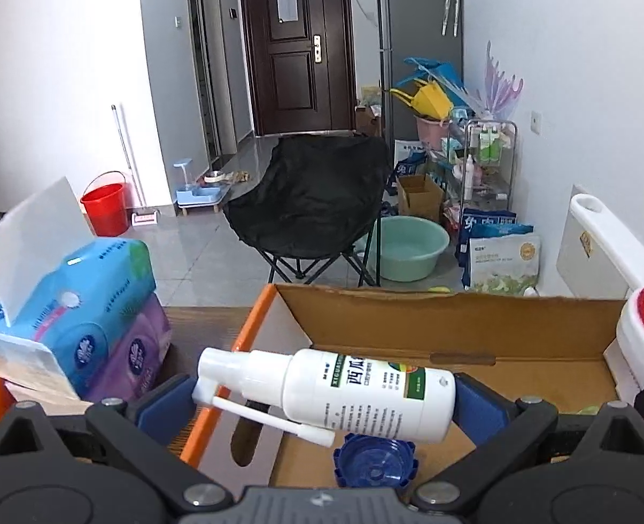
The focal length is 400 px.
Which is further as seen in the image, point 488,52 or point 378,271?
point 488,52

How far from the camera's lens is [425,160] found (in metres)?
2.334

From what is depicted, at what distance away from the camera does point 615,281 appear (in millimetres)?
891

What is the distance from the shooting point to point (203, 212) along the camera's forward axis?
8.405ft

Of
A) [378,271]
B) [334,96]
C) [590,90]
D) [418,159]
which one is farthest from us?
[334,96]

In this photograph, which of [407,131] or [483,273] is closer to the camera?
[483,273]

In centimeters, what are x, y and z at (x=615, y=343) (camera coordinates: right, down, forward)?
(26.2, 6.9, 28.1)

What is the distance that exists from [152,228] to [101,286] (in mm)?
2410

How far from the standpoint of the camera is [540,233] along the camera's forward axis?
1423mm

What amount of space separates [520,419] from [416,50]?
2.767 metres

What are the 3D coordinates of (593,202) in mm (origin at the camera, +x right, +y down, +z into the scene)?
(184, -43, 224)

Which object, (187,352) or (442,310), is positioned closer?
(442,310)

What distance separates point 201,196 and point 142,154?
0.490 metres

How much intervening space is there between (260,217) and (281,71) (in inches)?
128.46

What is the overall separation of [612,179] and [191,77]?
286.7 centimetres

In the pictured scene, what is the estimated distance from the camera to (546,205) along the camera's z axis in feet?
4.445

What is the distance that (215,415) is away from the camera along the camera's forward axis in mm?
207

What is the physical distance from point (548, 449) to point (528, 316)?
0.775ft

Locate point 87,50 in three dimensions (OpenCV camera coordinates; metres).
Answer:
(-1.493, -1.371, 1.978)

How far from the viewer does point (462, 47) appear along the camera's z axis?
2295 mm

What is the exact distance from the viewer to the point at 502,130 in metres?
1.577

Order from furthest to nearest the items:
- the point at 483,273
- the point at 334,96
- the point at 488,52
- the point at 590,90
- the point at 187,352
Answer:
1. the point at 334,96
2. the point at 488,52
3. the point at 483,273
4. the point at 590,90
5. the point at 187,352

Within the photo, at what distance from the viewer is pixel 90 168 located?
7.916ft
